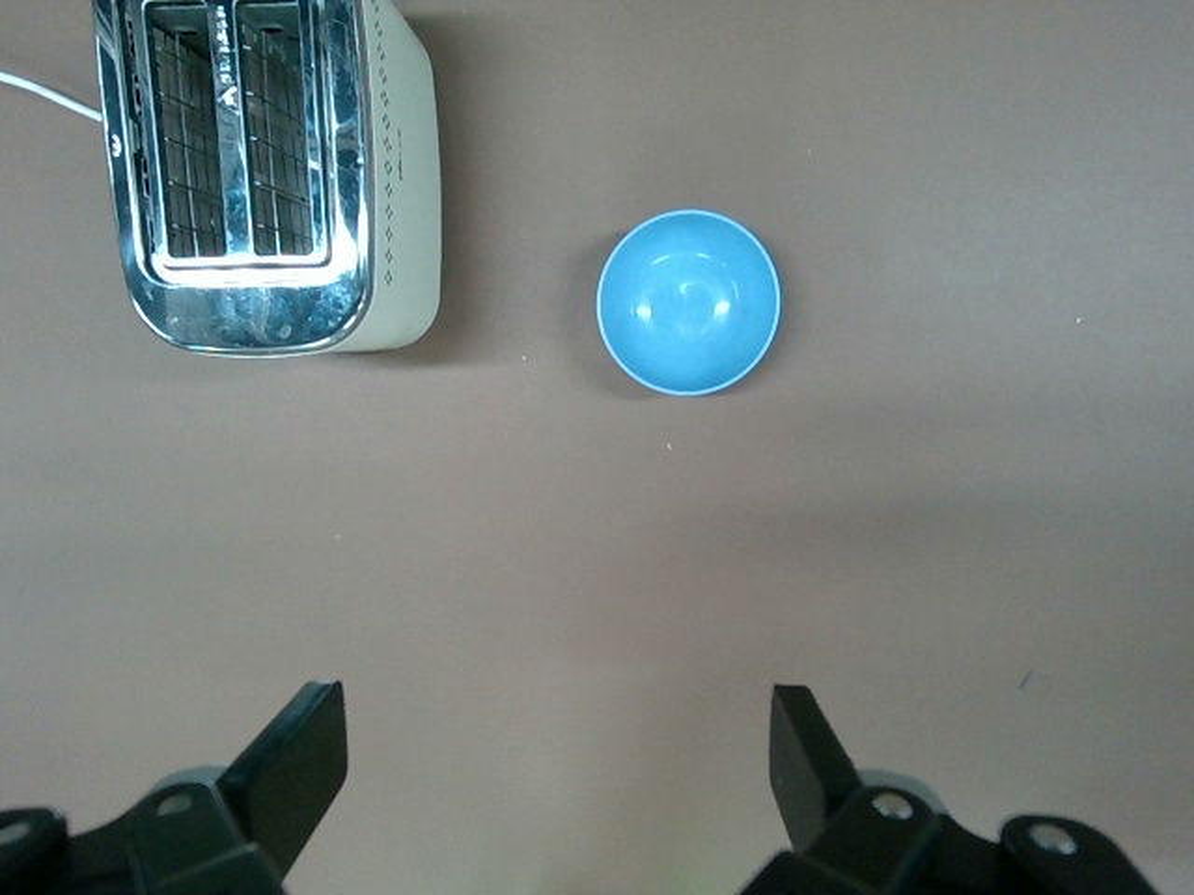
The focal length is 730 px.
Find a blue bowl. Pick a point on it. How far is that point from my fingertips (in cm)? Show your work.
Where the fingertips would meet: at (557, 728), depth ≈ 16.4 cm
Blue bowl: at (691, 284), depth ≈ 56.8 cm
Forward = object depth - fingertip depth = 56.8 - 16.4 = 40.4 cm
Right of the fingertips ≈ 8.0 cm
Down from the fingertips ≈ -19.7 cm
Distance = sqrt(forward^2 + right^2 + down^2) = sqrt(40.4^2 + 8.0^2 + (-19.7)^2) = 45.7 cm
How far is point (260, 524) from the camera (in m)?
0.635
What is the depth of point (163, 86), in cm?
42.5
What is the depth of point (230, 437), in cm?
62.3
